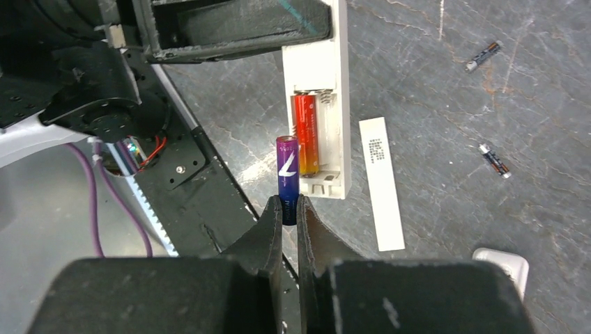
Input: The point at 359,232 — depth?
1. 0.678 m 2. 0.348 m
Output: 2
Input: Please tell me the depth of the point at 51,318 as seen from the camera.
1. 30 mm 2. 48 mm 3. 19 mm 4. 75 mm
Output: 1
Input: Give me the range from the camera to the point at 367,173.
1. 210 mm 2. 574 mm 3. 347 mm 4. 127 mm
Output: 3
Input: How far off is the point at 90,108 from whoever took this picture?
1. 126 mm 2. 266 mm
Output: 2
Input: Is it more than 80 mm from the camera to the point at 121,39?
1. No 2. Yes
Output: 2
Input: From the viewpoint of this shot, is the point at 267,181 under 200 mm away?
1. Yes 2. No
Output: 2
